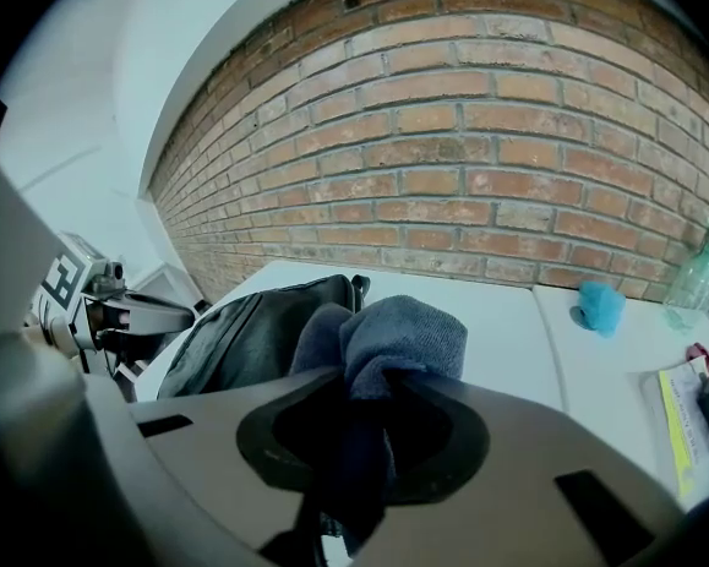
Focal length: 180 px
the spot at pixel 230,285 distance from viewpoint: 1105 mm
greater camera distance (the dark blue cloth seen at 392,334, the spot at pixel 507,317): the spot at pixel 507,317
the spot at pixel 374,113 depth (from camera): 270 mm
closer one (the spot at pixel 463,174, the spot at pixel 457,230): the spot at pixel 463,174
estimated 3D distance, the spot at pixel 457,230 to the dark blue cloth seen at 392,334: 332 mm
